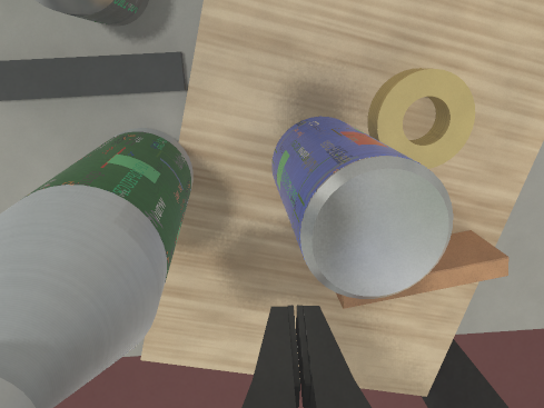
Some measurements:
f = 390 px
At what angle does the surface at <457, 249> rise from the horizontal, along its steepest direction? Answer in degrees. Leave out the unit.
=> 90
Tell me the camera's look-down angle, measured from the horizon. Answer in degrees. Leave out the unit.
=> 69
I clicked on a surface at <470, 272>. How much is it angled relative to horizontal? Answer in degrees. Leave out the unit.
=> 0
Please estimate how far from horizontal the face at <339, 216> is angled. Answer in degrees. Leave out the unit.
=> 0
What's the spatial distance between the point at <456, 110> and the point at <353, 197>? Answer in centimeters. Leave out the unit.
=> 14.4
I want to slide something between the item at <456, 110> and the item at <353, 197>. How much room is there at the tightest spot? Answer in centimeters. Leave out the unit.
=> 0.7
